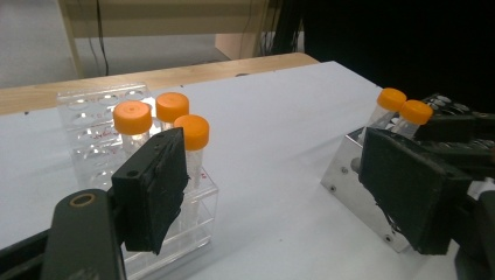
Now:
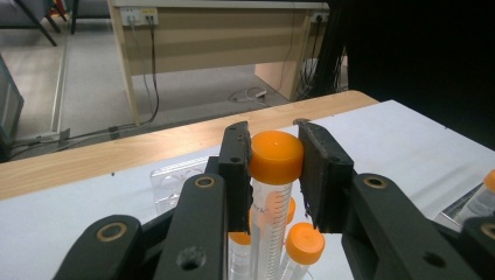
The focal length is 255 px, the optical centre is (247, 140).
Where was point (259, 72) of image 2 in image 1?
[219, 45]
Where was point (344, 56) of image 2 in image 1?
[301, 30]
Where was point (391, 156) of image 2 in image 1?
[323, 106]
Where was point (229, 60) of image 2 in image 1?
[185, 27]
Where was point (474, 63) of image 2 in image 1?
[412, 37]
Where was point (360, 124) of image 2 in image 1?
[299, 78]
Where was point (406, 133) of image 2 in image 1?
[341, 88]
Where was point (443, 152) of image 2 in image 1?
[370, 104]
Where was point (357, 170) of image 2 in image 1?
[289, 116]
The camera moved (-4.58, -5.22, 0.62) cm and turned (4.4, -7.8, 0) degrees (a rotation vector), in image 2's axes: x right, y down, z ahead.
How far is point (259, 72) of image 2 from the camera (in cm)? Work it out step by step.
In image 1: (219, 45)
Lens distortion: small
With the camera's turn undone = (219, 45) rotated by (-4.4, 7.8, 0) degrees = (254, 67)
Disparity in x = 254 - 259 = -5 px, too small to triangulate
Depth ≈ 226.6 cm
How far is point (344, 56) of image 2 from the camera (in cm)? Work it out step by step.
In image 1: (301, 30)
Lens distortion: small
With the camera's turn undone = (301, 30) rotated by (-4.4, 7.8, 0) degrees = (336, 49)
Disparity in x = 336 - 344 = -8 px, too small to triangulate
Depth ≈ 149.6 cm
